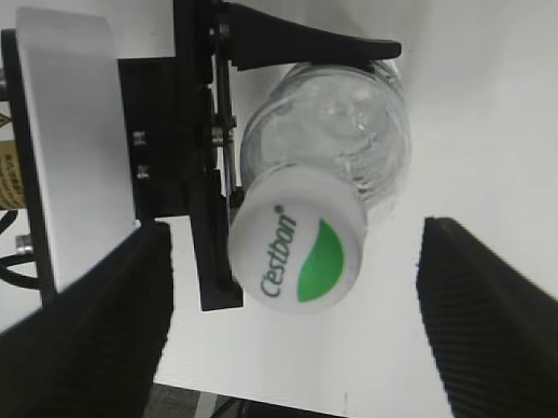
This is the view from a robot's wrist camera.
Query: How far away does the cap @ x=296, y=251 sit from the point where this was shot? Answer in millimetres. Use a full sentence.
Result: Relative to the camera, the cap @ x=296, y=251 sits at a depth of 125 mm.
